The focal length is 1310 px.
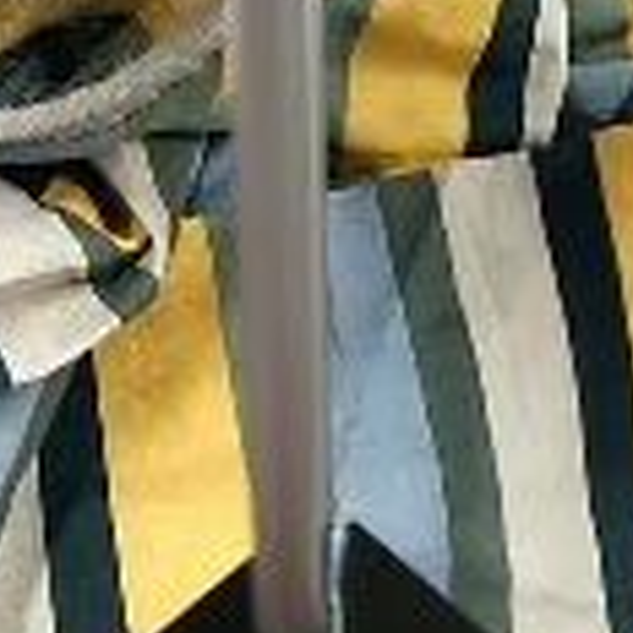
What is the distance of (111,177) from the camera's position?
0.813 feet

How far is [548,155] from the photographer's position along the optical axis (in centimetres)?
30.8

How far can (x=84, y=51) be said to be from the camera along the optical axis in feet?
0.814

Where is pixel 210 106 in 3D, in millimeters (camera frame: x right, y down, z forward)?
(-21, -42, 266)

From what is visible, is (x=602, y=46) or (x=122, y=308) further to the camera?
(x=602, y=46)

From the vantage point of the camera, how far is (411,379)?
0.288m

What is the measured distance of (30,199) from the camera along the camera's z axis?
0.238m

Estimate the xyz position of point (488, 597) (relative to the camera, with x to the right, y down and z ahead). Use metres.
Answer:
(0.037, 0.061, 0.283)

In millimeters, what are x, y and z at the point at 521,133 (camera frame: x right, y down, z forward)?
(49, -44, 316)

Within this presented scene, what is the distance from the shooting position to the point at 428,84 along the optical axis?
12.20 inches

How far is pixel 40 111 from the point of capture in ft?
0.727

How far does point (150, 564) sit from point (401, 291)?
8.2 cm

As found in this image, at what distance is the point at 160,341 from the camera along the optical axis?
280 mm

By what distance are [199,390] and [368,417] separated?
1.45 inches

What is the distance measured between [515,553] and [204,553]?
6.9 centimetres

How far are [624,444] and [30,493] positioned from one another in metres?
0.130

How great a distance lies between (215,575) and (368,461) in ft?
0.133

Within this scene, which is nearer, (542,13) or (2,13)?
(2,13)

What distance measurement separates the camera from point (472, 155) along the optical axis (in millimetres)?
311

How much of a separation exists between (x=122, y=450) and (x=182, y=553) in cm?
2.5
